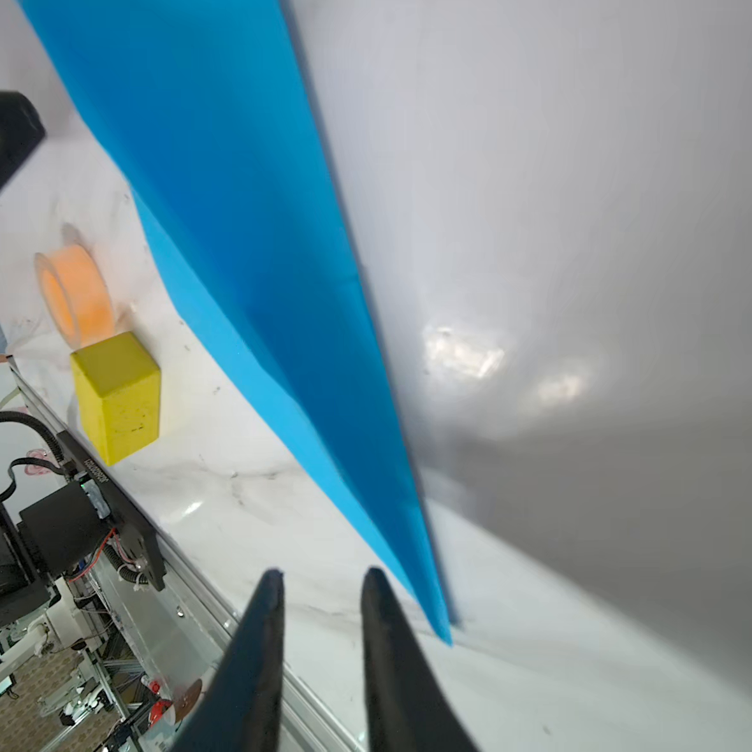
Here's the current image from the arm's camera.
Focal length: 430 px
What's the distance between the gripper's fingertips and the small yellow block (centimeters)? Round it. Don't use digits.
fifteen centimetres
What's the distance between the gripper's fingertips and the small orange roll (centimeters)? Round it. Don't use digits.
eighteen centimetres
